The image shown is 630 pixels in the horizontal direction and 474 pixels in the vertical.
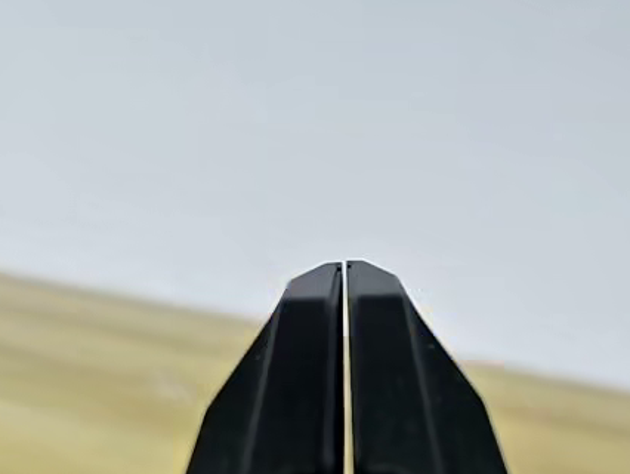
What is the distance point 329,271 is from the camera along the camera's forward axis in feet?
0.279

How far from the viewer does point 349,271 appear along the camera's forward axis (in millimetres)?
87

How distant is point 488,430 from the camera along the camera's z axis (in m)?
0.059

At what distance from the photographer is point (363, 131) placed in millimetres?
501

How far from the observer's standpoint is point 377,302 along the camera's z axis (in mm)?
75

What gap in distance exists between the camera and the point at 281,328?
7.1 centimetres

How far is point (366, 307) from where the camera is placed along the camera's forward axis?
0.074 metres

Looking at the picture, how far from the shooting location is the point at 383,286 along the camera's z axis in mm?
79
